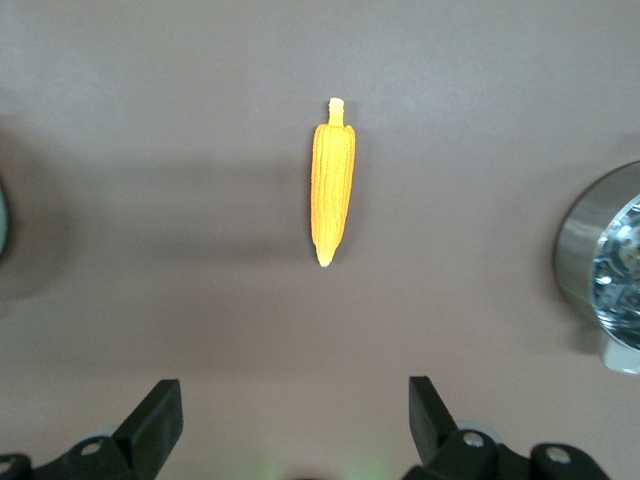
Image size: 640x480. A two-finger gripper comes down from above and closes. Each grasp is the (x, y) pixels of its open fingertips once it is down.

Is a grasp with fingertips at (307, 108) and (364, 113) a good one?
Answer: No

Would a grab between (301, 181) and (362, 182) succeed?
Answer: Yes

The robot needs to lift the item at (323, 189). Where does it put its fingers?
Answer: [[304, 184], [358, 187]]

